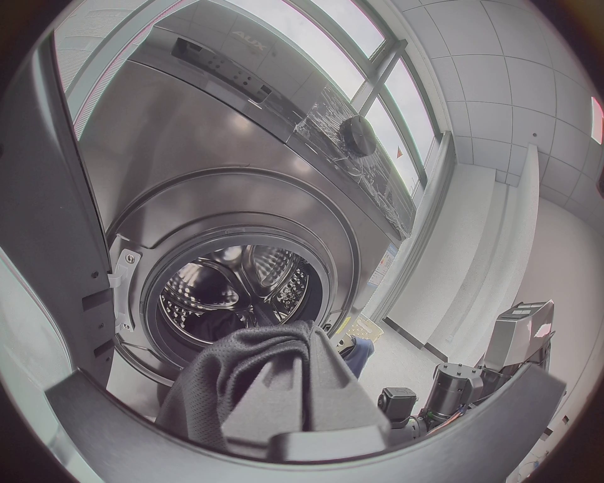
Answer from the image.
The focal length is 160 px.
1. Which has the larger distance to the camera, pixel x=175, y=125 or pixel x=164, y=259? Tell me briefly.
Pixel x=164, y=259, I'd say.
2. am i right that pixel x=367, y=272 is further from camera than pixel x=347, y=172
yes
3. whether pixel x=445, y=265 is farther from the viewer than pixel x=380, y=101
yes
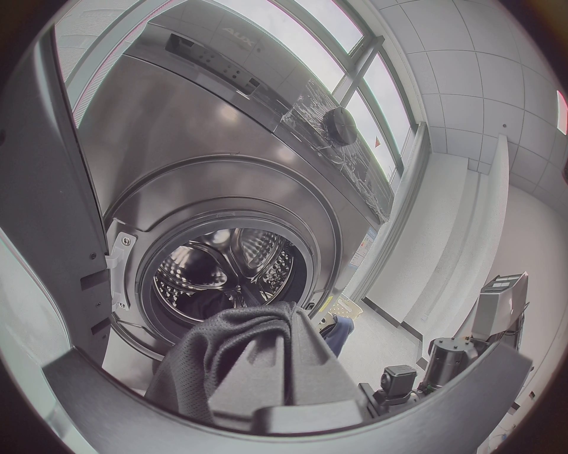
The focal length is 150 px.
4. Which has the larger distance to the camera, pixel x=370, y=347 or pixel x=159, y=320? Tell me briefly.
Pixel x=370, y=347, I'd say.
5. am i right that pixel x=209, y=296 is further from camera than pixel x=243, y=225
yes
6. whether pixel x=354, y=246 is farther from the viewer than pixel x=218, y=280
no
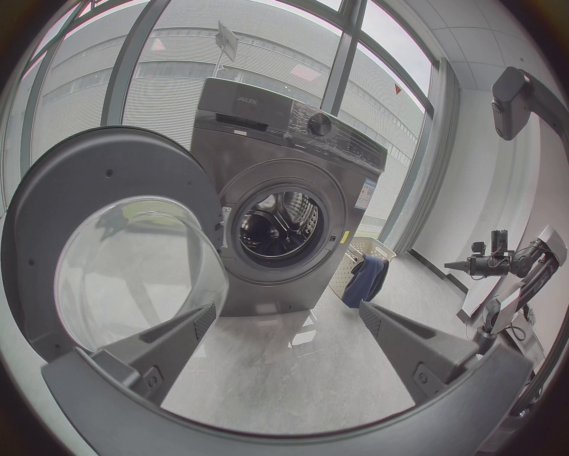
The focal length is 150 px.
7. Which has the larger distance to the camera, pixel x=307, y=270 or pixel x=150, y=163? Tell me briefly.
Pixel x=307, y=270, I'd say.
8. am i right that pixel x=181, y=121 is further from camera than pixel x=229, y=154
yes
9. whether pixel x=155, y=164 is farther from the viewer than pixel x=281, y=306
no
